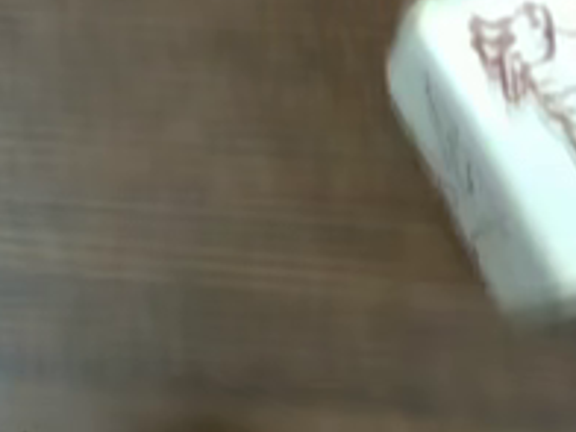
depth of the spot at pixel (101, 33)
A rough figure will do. I'd estimate 12 centimeters.
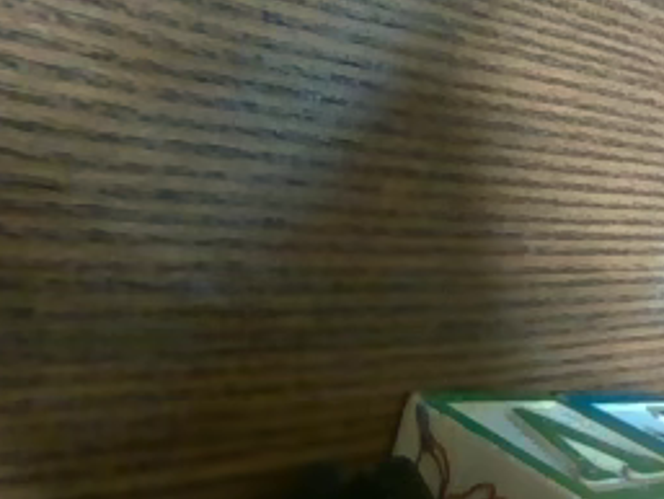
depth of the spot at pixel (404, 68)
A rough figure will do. I'd estimate 9 centimeters.
